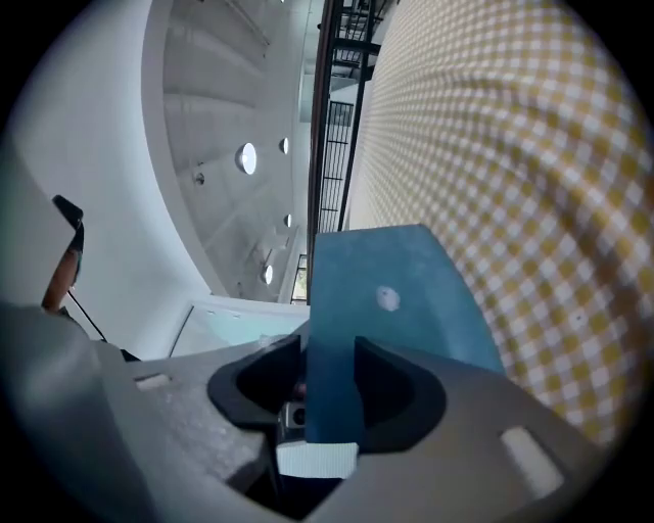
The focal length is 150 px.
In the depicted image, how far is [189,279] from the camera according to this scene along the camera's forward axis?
62.79 inches

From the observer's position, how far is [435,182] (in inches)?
6.68

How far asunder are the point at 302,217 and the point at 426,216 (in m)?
7.78

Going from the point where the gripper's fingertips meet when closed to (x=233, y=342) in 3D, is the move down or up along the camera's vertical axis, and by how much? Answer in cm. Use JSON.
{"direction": "down", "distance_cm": 95.5}

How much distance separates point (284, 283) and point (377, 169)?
598.2 centimetres

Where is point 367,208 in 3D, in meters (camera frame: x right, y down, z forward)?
(0.132, -0.168, 0.479)

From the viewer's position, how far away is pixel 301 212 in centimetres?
746.3

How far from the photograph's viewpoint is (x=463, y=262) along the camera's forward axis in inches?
5.29

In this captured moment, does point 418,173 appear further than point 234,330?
No

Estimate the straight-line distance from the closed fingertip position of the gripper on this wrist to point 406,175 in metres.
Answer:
0.29

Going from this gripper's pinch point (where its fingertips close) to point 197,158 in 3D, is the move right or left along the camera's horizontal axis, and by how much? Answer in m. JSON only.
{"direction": "left", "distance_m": 2.839}

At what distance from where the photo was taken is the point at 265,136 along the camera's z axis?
4524 mm

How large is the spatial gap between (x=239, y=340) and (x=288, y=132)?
23.931ft

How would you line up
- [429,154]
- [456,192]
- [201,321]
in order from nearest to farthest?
[456,192] < [429,154] < [201,321]

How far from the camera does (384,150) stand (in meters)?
0.33

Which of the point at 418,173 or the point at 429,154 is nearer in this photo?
the point at 429,154

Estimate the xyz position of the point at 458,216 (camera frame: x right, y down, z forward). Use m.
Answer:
(0.146, -0.049, 0.137)

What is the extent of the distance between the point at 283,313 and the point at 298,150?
6.74 metres

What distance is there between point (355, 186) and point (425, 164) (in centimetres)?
51.3

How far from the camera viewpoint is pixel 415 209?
22.2 centimetres

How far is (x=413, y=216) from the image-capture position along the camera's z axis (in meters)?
0.23

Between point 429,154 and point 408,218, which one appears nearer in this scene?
point 429,154

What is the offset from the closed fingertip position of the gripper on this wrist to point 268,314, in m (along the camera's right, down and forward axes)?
(-0.674, 0.576, 1.564)

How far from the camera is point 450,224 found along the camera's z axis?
0.15 meters

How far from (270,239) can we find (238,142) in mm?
3531

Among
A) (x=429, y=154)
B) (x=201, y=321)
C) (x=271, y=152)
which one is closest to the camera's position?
(x=429, y=154)

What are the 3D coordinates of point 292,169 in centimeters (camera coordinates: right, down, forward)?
(-154.5, -413.9, 629.9)
